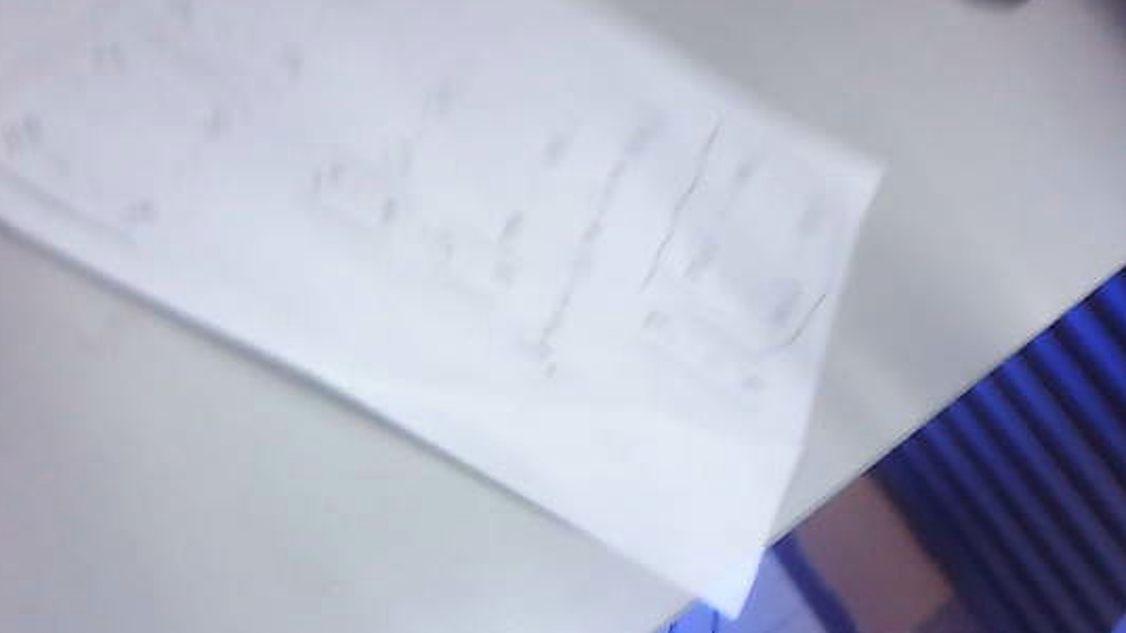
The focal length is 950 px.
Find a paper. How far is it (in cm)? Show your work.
Pixel: (377, 154)
Endpoints: (107, 2), (813, 383)
Size in pixels = sqrt((813 - 107)**2 + (383 - 2)**2) = 802 px
Actual size ~ 26.3 cm
Distance = focal length * actual size / size in pixels = 950 * 26.3 / 802 = 31.2 cm
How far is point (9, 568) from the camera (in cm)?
22.3
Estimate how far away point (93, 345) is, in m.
0.252
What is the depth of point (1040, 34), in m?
0.514
